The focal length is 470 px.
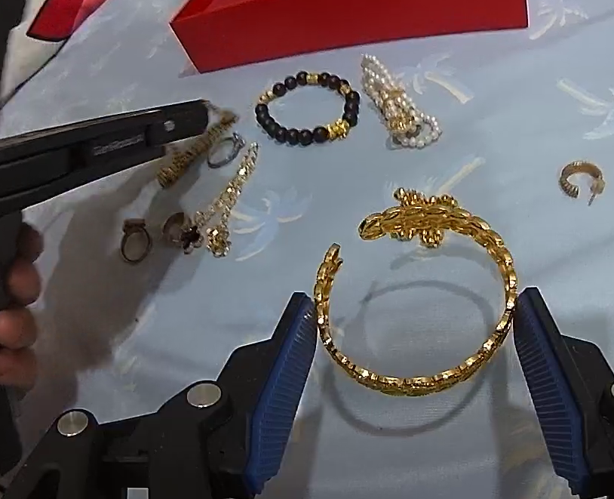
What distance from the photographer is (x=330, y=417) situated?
15.6 centimetres

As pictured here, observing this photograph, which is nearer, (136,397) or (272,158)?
(136,397)

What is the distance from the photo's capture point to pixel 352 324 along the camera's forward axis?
0.172 meters

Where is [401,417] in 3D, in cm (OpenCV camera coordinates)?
(2.9, 5.6, 14.6)

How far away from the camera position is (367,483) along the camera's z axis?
138 millimetres

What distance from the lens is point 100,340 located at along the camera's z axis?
8.69 inches

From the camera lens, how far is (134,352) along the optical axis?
0.679 feet

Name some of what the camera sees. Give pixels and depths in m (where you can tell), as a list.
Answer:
- gold bangle (413, 307)
- box (368, 4): 0.247 m
- ear cuff (578, 178): 0.164 m

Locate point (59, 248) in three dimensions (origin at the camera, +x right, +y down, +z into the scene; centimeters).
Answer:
(-16.6, 0.5, 28.0)

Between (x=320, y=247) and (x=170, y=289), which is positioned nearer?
(x=320, y=247)

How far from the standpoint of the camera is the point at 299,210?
215mm

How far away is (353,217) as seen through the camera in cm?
20.0

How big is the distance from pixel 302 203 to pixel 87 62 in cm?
41.1

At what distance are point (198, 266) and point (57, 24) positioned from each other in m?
0.543

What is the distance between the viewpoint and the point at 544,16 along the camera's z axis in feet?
0.752

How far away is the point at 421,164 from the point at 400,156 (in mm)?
12

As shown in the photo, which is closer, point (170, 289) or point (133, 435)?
point (133, 435)

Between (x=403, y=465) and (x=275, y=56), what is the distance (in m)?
0.263
